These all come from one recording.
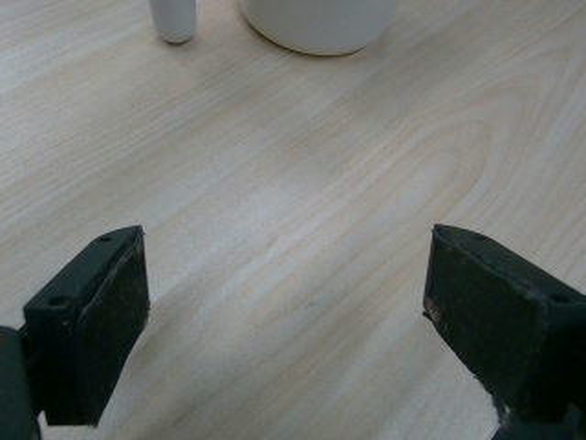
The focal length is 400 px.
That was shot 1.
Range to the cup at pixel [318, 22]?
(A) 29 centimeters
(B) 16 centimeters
B
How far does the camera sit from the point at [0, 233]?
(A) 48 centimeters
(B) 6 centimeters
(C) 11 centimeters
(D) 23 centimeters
C
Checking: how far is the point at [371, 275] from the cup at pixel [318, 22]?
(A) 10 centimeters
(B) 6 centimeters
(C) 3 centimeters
A
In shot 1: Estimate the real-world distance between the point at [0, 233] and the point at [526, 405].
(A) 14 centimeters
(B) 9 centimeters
A
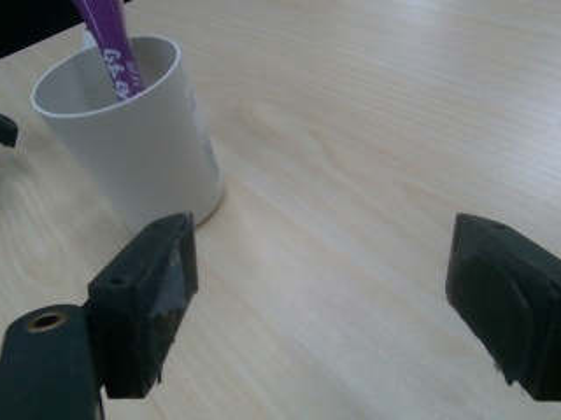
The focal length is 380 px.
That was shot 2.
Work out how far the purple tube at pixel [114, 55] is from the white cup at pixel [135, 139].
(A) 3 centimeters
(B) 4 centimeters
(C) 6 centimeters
B
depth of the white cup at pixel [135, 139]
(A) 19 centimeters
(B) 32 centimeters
A
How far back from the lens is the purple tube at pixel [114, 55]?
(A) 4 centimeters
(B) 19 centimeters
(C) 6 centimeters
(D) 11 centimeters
B
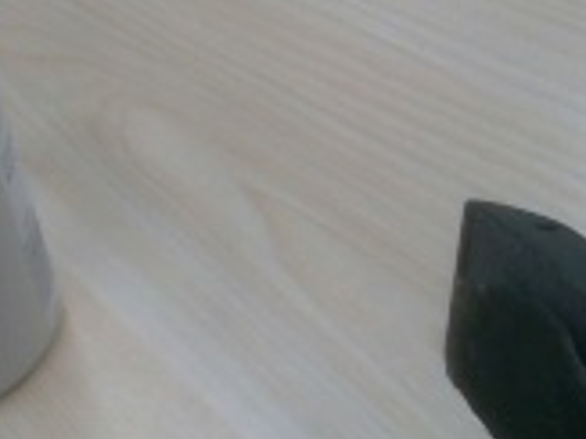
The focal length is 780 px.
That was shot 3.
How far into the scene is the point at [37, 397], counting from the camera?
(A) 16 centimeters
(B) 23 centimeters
B
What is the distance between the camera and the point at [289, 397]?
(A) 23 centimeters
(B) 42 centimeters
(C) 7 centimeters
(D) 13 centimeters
A
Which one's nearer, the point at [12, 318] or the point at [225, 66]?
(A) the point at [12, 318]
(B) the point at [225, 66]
A
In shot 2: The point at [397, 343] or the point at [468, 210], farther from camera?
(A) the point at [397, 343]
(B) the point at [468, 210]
B
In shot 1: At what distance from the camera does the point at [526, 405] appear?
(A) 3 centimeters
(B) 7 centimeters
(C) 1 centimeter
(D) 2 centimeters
B
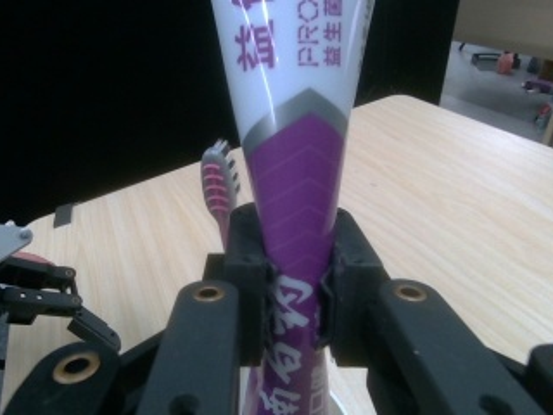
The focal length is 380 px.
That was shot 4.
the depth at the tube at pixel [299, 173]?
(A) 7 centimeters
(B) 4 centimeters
A
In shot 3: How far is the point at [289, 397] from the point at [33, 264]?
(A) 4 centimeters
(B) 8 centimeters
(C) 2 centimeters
B
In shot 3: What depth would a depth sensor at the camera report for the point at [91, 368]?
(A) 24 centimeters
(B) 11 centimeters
A
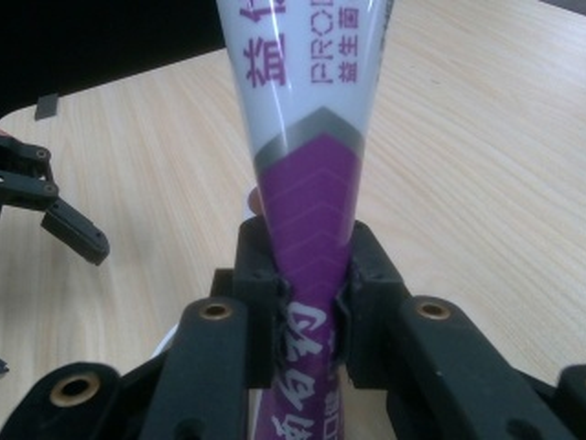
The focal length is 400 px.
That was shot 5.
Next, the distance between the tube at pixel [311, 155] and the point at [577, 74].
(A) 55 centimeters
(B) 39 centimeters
B
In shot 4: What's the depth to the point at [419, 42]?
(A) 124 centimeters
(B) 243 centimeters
A
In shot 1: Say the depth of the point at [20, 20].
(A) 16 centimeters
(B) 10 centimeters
A
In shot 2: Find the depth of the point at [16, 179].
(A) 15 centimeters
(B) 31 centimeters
B
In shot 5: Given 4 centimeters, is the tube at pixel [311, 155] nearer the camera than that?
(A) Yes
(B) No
B
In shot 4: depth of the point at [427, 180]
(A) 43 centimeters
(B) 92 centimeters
A
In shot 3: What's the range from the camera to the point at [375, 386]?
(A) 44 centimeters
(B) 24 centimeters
B
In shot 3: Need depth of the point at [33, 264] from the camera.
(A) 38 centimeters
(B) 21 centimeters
B
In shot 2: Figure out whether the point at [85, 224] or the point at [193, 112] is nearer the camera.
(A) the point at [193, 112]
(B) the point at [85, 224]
A
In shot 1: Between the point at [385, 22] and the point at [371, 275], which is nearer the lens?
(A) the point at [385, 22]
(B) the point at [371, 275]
B
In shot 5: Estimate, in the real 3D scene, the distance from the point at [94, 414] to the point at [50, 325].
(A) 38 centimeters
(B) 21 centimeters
B
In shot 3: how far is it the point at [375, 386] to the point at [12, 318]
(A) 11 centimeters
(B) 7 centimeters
A
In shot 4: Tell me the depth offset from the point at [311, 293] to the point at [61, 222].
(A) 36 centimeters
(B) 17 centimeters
A
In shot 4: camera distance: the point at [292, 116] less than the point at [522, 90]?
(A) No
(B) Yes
B
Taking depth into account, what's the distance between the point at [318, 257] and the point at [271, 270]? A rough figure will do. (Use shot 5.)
1 centimeter
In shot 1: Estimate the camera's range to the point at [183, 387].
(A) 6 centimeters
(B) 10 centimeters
B
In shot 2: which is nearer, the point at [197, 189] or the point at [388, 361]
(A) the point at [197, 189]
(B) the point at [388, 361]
B
